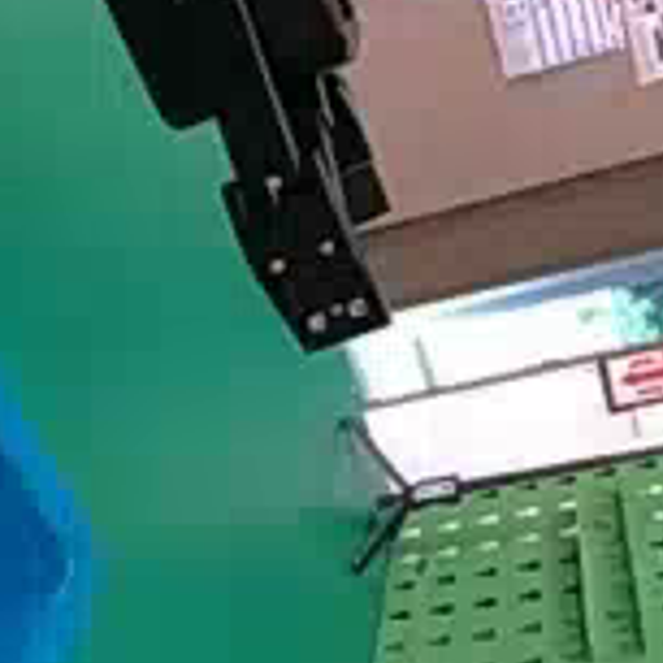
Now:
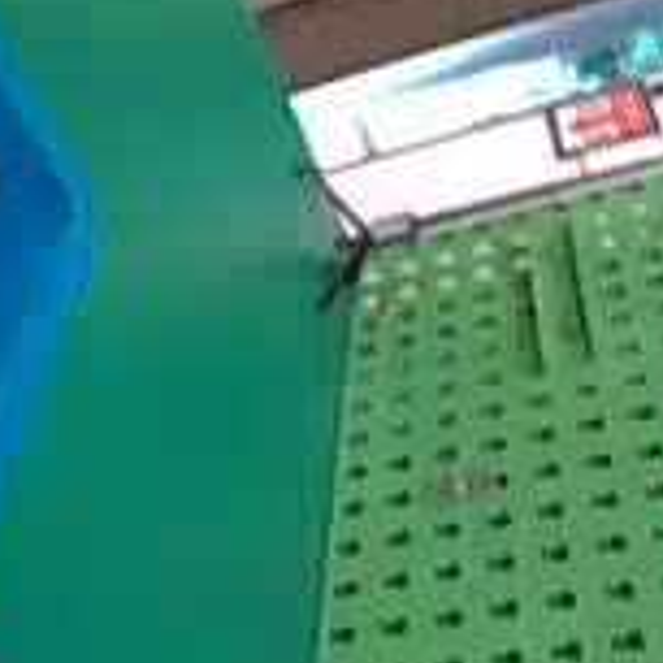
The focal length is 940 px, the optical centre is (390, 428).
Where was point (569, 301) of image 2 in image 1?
[620, 580]
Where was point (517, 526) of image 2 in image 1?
out of view
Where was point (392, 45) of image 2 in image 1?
[449, 281]
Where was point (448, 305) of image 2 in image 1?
[490, 572]
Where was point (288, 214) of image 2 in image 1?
[324, 474]
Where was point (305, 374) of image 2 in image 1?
[333, 648]
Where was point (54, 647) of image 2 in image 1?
out of view
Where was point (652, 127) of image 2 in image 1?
out of view
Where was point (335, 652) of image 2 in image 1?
out of view
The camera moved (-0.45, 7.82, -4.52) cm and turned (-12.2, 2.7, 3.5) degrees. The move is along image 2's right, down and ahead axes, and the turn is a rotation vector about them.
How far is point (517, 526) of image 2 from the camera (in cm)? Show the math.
Same point in image 1: out of view, so can't triangulate
Depth ~ 86.9 cm
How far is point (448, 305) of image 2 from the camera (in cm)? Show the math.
Same point in image 1: (490, 572)
Lens distortion: small
Without the rotation = (490, 572) rotated by (12.2, -2.7, -3.5) degrees = (447, 366)
Disparity in y = 366 - 305 = 61 px
Pixels from centre = 366 - 428 = -62 px
Depth = (focal length * move down - pixels from centre * move ahead) / disparity = (940 * 7.82 - (-62) * (-4.52)) / 61 = (7350.8 - 280.24) / 61 = 7070.56 / 61 = 115.9 cm
